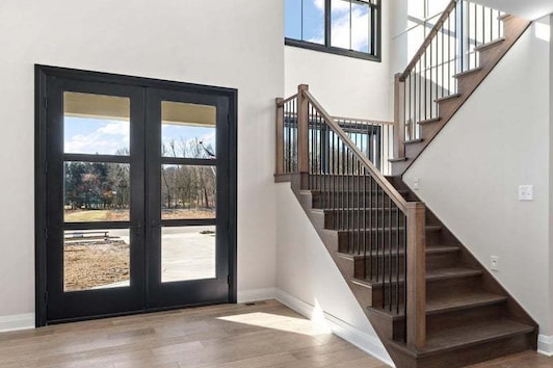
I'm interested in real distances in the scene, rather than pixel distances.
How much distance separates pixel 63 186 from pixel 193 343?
1998 millimetres

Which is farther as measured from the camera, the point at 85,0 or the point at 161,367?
the point at 85,0

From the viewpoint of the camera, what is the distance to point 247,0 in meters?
4.83

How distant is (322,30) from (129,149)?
383 centimetres

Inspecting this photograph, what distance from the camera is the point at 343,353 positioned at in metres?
3.12

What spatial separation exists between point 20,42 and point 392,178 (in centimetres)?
403

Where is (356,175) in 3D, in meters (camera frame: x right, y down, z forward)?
(0.84, -0.09, 4.24)

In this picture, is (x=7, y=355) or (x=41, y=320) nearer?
(x=7, y=355)

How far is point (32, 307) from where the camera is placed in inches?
153

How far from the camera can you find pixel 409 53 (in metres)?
6.59

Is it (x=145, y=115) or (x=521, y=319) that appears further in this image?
(x=145, y=115)

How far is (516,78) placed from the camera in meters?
3.37

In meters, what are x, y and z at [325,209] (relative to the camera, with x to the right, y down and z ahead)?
(0.48, 0.25, 3.88)

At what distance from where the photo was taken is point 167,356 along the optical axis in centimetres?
314

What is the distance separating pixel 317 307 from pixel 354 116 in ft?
11.9

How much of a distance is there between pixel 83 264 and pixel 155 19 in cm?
262

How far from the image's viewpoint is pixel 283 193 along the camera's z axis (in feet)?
15.4

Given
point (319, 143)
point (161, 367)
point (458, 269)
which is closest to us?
point (161, 367)

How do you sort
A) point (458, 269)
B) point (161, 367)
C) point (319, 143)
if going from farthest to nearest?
1. point (319, 143)
2. point (458, 269)
3. point (161, 367)

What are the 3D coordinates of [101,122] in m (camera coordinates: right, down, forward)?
(-1.75, -0.62, 4.21)

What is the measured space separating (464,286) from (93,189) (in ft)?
12.1

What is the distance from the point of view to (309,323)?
12.7 feet

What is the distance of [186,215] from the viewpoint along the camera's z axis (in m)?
4.50
